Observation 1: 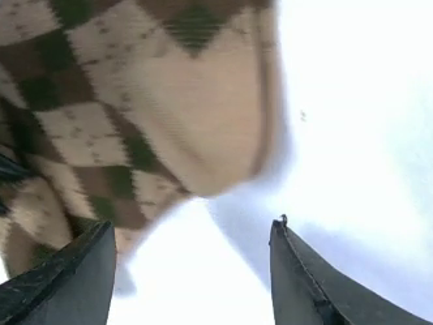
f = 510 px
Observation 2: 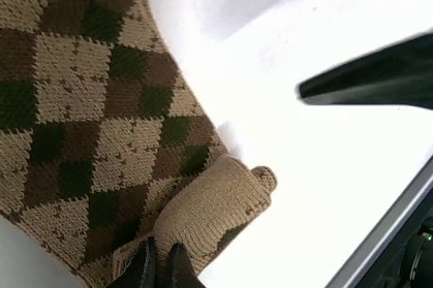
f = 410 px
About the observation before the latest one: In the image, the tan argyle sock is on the left.
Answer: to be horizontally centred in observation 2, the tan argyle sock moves right.
